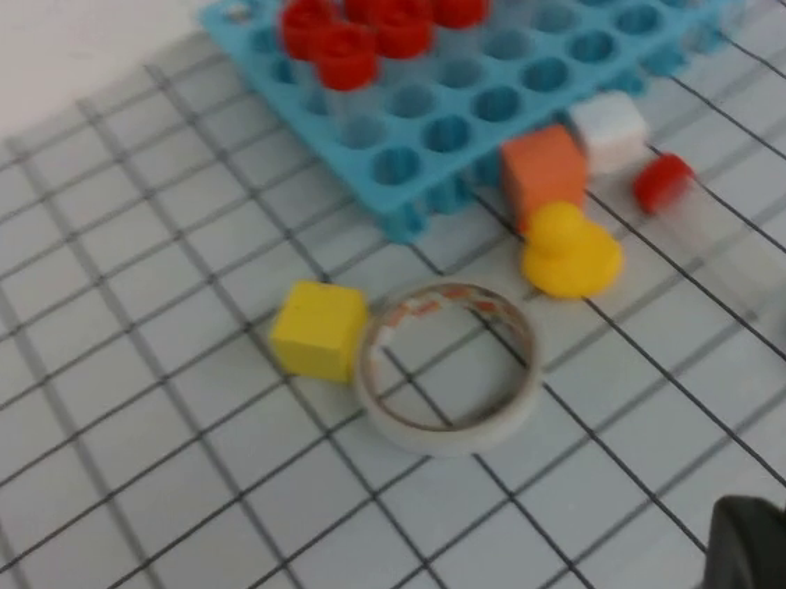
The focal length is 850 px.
Q1. If the yellow cube at pixel (x=321, y=320) were pushed sideways until it fit snugly against the orange block at pixel (x=544, y=163), which way would it travel in the photo, left or right?
A1. right

Q2. Printing this photo line by line beginning at the top, would the orange block at pixel (x=544, y=163) start printing later than the yellow duck?
A2. no

Q3. Which way, left or right, would the orange block at pixel (x=544, y=163) travel in the picture if someone kicked it straight at the yellow cube at pixel (x=321, y=320)?
A3. left

Q4. Would someone who claims the yellow duck lies right of the image centre be mistaken?
A4. no

